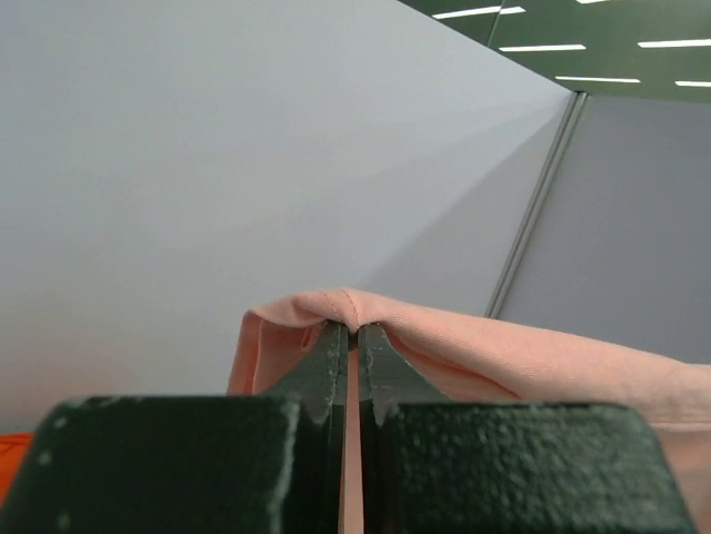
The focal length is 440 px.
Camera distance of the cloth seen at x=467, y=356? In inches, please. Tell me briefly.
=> Measured from the camera, the cloth seen at x=467, y=356 is 6.9 inches away.
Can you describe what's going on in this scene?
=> A dark two-fingered gripper is pinching a piece of salmon-pink fabric, which drapes down on both sides. Behind it are plain pale grey panels, with a greenish ceiling and lights at the upper right. A bit of something bright orange shows at the lower left edge.
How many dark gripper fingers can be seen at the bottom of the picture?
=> Two.
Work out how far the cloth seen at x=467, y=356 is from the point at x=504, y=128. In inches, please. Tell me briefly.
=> distance from the cloth seen at x=467, y=356 to the point at x=504, y=128 is roughly 37.3 inches
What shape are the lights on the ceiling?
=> They look like long, thin strips.
